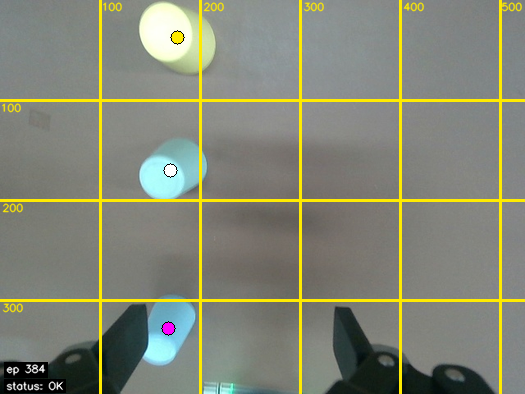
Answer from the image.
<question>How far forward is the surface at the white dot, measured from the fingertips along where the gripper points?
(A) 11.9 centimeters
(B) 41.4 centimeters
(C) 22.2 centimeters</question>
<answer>C</answer>
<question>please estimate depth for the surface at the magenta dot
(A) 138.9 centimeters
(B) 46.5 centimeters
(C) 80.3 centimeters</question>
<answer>B</answer>
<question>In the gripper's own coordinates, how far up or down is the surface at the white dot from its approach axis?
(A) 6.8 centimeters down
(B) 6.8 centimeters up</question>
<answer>B</answer>
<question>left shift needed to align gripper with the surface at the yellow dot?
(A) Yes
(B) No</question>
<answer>A</answer>
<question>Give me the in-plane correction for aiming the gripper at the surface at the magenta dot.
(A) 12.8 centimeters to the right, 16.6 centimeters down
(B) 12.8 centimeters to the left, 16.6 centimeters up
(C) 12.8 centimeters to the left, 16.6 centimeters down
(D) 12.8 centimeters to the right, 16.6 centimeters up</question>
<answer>C</answer>
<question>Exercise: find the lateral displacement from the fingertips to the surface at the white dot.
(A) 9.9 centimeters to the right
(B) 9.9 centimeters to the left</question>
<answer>B</answer>
